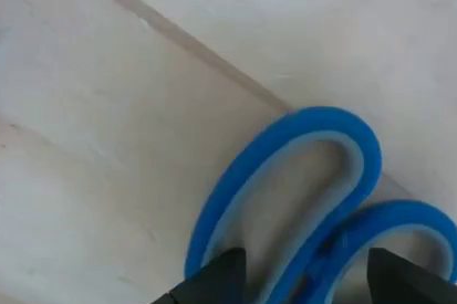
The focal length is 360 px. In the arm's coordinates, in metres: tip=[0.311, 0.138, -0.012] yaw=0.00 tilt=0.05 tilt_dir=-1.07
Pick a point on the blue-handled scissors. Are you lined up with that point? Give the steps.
Blue-handled scissors: pixel (304, 254)
Going straight down, the gripper lands at: (305, 262)
Error right in the image: about 0.000 m
Error up in the image: about 0.004 m
Image right, in the arm's axes = (cos(yaw), sin(yaw)) = (cos(0.00), sin(0.00)) = (1.000, 0.000)
Image up, in the arm's axes = (-sin(yaw), cos(yaw)) = (0.000, 1.000)
Move = error right * image right + error up * image up = 0.000 * (1.000, 0.000) + 0.004 * (0.000, 1.000) = (0.000, 0.004) m
Target = tip + move = (0.311, 0.138) + (0.000, 0.004) = (0.311, 0.142) m
Distance to move = sqrt(0.000^2 + 0.004^2) = 0.004 m
Lined up (within 0.02 m)? 0.004 < 0.02, so yes
